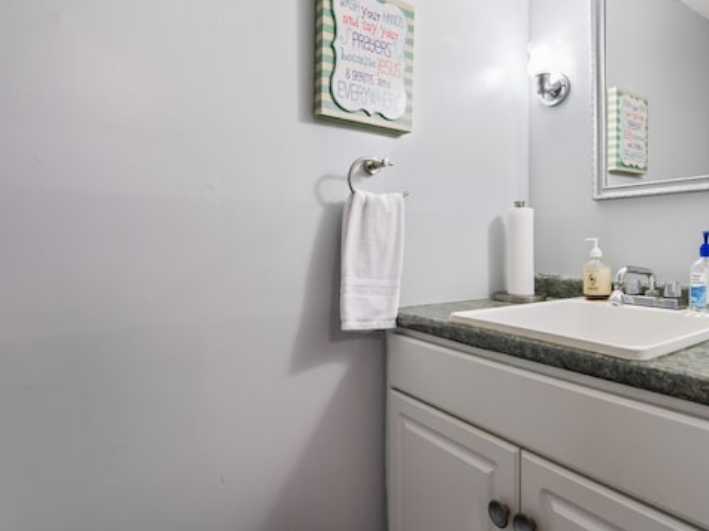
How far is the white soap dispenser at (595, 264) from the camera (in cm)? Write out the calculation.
Endpoints: (597, 237), (597, 299)
Actual size ≈ 18.2 cm
Size in the image = 299 - 237 = 62 px
Focal length ≈ 430 px
Distance = focal length · actual size / size in the image = 430 · 18.2 / 62 = 126.2 cm
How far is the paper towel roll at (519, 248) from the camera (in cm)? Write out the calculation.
Endpoints: (519, 200), (520, 297)
Actual size ≈ 30.9 cm
Size in the image = √((520 - 519)² + (297 - 200)²) = 97 px
Distance = focal length · actual size / size in the image = 430 · 30.9 / 97 = 137.0 cm
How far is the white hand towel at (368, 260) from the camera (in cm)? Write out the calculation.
Endpoints: (374, 192), (369, 330)
Actual size ≈ 35.3 cm
Size in the image = √((374 - 369)² + (330 - 192)²) = 138 px
Distance = focal length · actual size / size in the image = 430 · 35.3 / 138 = 110.0 cm
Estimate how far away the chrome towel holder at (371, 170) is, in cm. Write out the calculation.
Endpoints: (348, 190), (409, 192)
Actual size ≈ 16.3 cm
Size in the image = √((409 - 348)² + (192 - 190)²) = 61 px
Distance = focal length · actual size / size in the image = 430 · 16.3 / 61 = 114.9 cm
